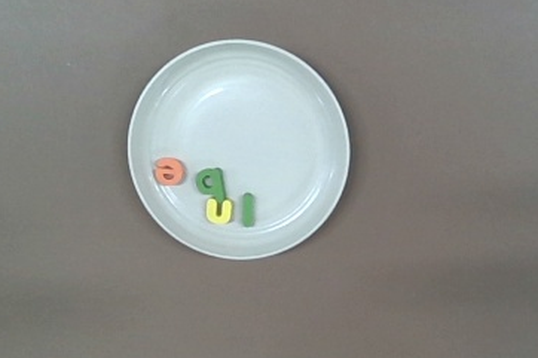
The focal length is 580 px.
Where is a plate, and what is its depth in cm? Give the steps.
Pixel: (240, 140)
Edges: (128, 150), (348, 150)
Apparent size = 348 - 128 = 220 px
Physical size ≈ 19.7 cm
Distance = focal length × physical size / apparent size = 580 × 19.7 / 220 = 51.9 cm
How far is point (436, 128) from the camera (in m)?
0.533
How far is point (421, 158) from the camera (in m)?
0.539
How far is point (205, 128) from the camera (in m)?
0.532
